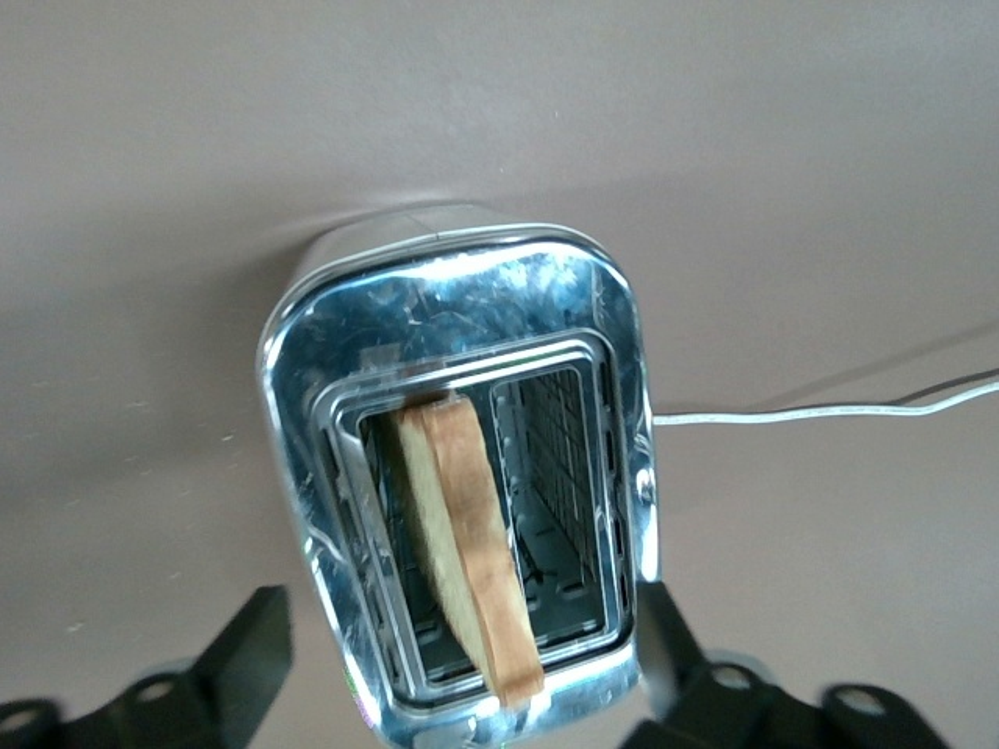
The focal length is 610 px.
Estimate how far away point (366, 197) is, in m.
0.38
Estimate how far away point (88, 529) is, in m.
0.40
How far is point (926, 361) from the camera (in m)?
0.52
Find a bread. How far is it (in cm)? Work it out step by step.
Pixel: (456, 521)
Endpoints: (426, 405), (502, 704)
Apparent span = √((502 − 426)² + (704 − 405)²) = 309 px
True span ≈ 11.4 cm
Depth = focal length × true span ÷ apparent span = 610 × 11.4 ÷ 309 = 22.5 cm
